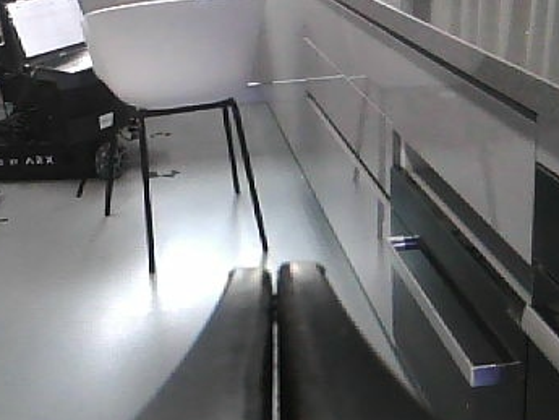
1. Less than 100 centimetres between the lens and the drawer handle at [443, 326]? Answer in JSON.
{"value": false}
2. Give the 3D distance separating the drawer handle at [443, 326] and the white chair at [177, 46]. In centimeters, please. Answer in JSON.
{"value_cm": 131}
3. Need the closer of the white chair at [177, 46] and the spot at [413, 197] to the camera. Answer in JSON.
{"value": "spot at [413, 197]"}
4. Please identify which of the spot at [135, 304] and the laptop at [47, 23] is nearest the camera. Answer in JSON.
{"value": "spot at [135, 304]"}
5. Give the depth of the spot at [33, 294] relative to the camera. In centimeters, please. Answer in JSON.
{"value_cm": 226}
